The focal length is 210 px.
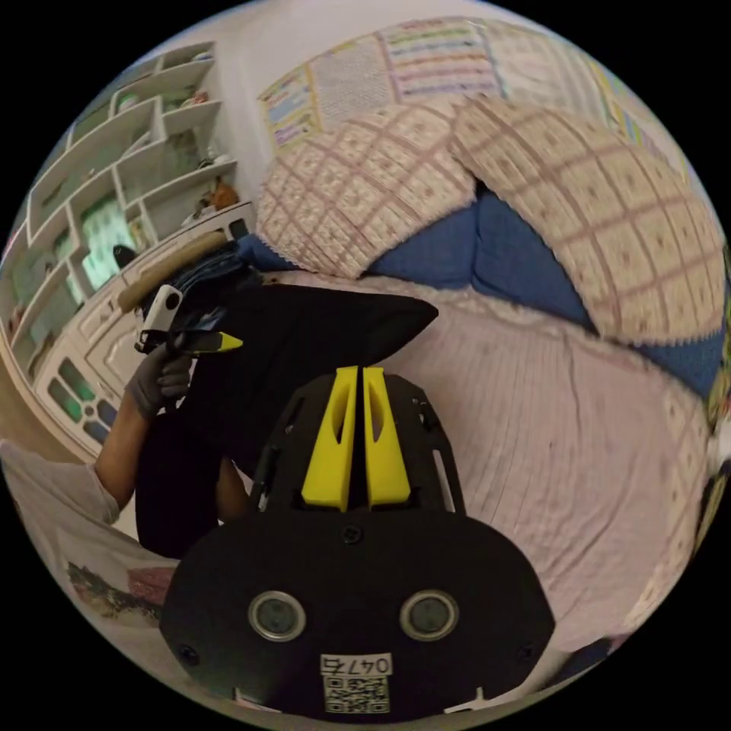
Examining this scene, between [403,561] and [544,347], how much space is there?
0.66m

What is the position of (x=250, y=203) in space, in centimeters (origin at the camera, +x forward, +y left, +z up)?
(136.4, 104.1, 144.9)

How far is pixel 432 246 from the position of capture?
25.24 inches

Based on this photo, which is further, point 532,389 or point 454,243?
point 454,243

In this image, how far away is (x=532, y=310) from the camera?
0.58 meters

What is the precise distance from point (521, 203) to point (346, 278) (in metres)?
0.72

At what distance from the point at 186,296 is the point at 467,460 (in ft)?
3.56

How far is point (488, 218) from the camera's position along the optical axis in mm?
534

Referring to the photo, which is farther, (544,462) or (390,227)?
(390,227)

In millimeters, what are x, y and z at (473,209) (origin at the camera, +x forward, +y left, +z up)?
(547, -348, 537)

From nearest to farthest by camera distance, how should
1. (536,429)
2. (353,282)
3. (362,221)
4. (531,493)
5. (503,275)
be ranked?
(531,493), (536,429), (503,275), (362,221), (353,282)

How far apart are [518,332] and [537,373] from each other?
0.505ft

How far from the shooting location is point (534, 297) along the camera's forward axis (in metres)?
0.53

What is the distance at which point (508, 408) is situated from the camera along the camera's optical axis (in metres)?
0.40

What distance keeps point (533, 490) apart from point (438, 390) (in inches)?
11.25

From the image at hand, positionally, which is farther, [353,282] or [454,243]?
[353,282]

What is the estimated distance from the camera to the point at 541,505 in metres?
0.26

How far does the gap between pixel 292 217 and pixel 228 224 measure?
1.01 m

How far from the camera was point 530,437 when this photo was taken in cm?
34.5

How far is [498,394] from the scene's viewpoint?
426 mm

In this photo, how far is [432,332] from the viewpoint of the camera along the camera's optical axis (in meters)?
0.58

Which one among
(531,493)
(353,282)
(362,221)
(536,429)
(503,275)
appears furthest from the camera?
(353,282)

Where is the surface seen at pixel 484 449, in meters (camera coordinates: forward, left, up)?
(0.358, -0.220, -0.152)
